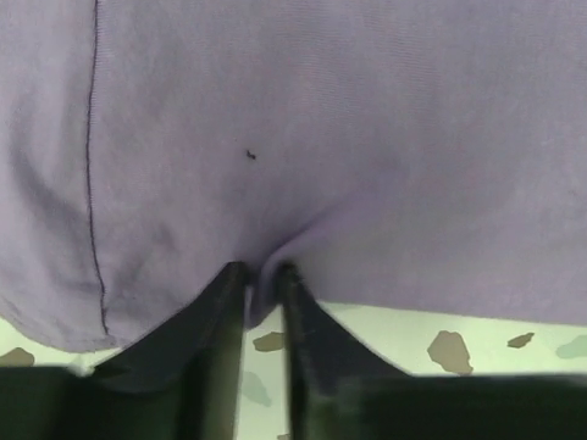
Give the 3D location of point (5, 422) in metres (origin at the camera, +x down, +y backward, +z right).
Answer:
(0.013, -0.032, -0.019)

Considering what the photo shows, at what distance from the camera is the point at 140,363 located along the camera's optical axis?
75 millimetres

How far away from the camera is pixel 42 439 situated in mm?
32

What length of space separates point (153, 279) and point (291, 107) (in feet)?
0.23

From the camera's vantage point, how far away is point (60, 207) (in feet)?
0.46

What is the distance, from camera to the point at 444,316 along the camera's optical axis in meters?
0.15

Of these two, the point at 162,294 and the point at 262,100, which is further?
the point at 162,294

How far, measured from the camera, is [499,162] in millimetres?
123

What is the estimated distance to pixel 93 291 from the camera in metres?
0.15

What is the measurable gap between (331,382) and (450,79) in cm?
8.1

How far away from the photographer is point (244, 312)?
0.495 feet

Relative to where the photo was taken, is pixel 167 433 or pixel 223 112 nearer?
pixel 167 433

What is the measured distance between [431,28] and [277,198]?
5.9cm

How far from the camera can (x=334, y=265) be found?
0.467ft

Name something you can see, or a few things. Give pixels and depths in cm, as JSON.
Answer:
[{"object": "lavender cloth", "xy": [354, 82], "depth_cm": 11.7}]

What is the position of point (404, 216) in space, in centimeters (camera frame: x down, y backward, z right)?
(-0.1, -13.2, 3.1)

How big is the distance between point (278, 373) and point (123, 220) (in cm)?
7.9

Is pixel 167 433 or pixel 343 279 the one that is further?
pixel 343 279
